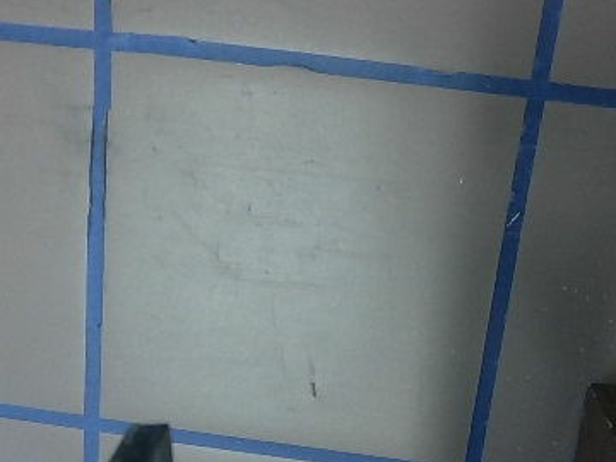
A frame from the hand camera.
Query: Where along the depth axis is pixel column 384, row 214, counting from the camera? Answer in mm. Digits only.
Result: 452
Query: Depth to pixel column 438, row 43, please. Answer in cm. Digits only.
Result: 42.5
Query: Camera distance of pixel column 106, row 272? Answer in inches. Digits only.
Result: 19.0
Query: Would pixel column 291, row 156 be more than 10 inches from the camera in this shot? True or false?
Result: True
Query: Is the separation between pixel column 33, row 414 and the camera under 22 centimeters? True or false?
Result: False
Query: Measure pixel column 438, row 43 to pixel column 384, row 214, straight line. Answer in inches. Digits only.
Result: 3.9
